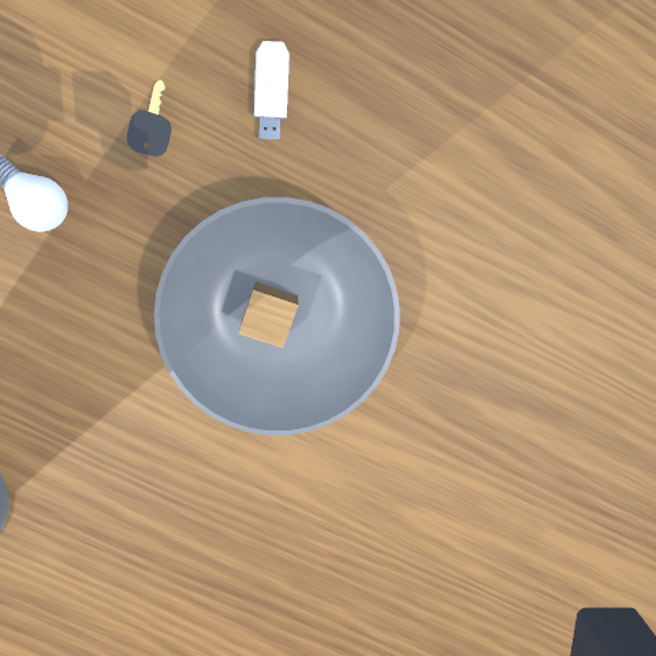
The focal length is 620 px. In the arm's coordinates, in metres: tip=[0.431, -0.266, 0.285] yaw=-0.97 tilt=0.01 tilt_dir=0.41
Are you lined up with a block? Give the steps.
Block: pixel (269, 315)
Spot straight below the gripper: (285, 310)
Gap right in the image ≈ -0.009 m
Gap up in the image ≈ -0.002 m
Image right, in the arm's axes = (cos(yaw), sin(yaw)) = (cos(-0.97), sin(-0.97)) = (0.565, -0.825)
Image up, in the arm's axes = (-sin(yaw), cos(yaw)) = (0.825, 0.565)
Move = gap right * image right + gap up * image up = -0.009 * (0.565, -0.825) + (-0.002) * (0.825, 0.565) = (-0.007, 0.006) m
Target = tip + move = (0.431, -0.266) + (-0.007, 0.006) = (0.424, -0.260) m
Length of the move = sqrt((-0.007)^2 + 0.006^2) = 0.009 m
Lined up (within 0.02 m)? 0.009 < 0.02, so yes
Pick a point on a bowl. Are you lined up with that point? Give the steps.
Bowl: pixel (323, 331)
Spot straight below the gripper: (285, 310)
Gap right in the image ≈ 0.024 m
Gap up in the image ≈ -0.020 m
Image right, in the arm's axes = (cos(yaw), sin(yaw)) = (cos(-0.97), sin(-0.97)) = (0.565, -0.825)
Image up, in the arm's axes = (-sin(yaw), cos(yaw)) = (0.825, 0.565)
Move = gap right * image right + gap up * image up = 0.024 * (0.565, -0.825) + (-0.020) * (0.825, 0.565) = (-0.003, -0.031) m
Target = tip + move = (0.431, -0.266) + (-0.003, -0.031) = (0.428, -0.297) m
Length of the move = sqrt((-0.003)^2 + (-0.031)^2) = 0.031 m
Lined up (within 0.02 m)? 0.031 >= 0.02, so no
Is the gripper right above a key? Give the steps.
Key: pixel (151, 126)
Spot straight below the gripper: (285, 310)
Gap right in the image ≈ -0.078 m
Gap up in the image ≈ 0.102 m
Image right, in the arm's axes = (cos(yaw), sin(yaw)) = (cos(-0.97), sin(-0.97)) = (0.565, -0.825)
Image up, in the arm's axes = (-sin(yaw), cos(yaw)) = (0.825, 0.565)
Move = gap right * image right + gap up * image up = -0.078 * (0.565, -0.825) + 0.102 * (0.825, 0.565) = (0.040, 0.122) m
Target = tip + move = (0.431, -0.266) + (0.040, 0.122) = (0.471, -0.144) m
Length of the move = sqrt(0.040^2 + 0.122^2) = 0.128 m
Lined up (within 0.02 m)? 0.128 >= 0.02, so no
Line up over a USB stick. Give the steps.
USB stick: pixel (271, 88)
Spot straight below the gripper: (285, 310)
Gap right in the image ≈ -0.008 m
Gap up in the image ≈ 0.122 m
Image right, in the arm's axes = (cos(yaw), sin(yaw)) = (cos(-0.97), sin(-0.97)) = (0.565, -0.825)
Image up, in the arm's axes = (-sin(yaw), cos(yaw)) = (0.825, 0.565)
Move = gap right * image right + gap up * image up = -0.008 * (0.565, -0.825) + 0.122 * (0.825, 0.565) = (0.096, 0.076) m
Target = tip + move = (0.431, -0.266) + (0.096, 0.076) = (0.527, -0.190) m
Length of the move = sqrt(0.096^2 + 0.076^2) = 0.122 m
Lined up already (within 0.02 m)? 0.122 >= 0.02, so no
